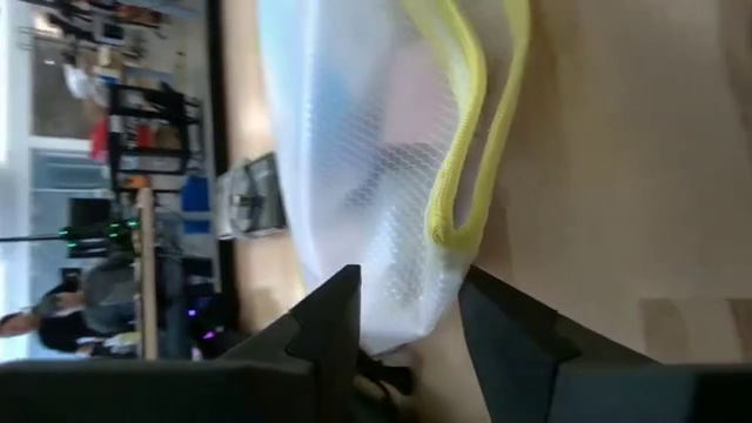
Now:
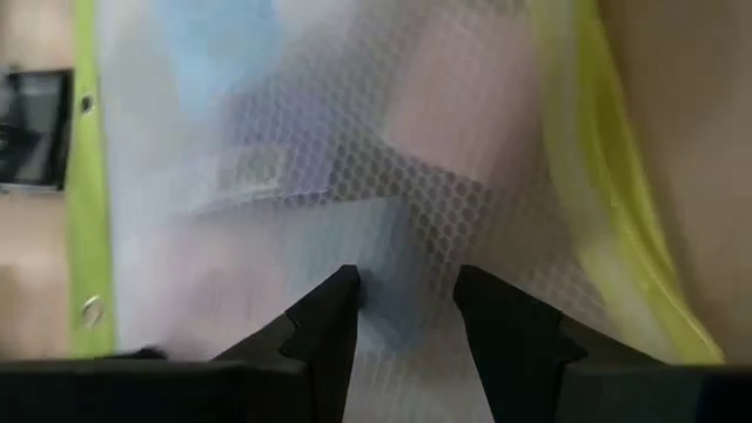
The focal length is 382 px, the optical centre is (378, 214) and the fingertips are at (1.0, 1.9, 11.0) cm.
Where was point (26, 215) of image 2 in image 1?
[267, 250]
